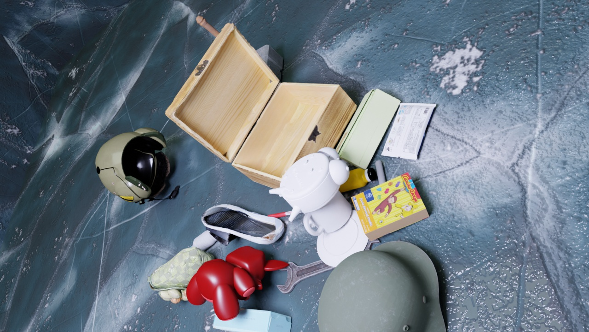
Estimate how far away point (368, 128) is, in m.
0.96
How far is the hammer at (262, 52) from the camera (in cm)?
123.6
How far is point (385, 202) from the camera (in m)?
0.83
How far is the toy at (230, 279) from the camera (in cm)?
96.5
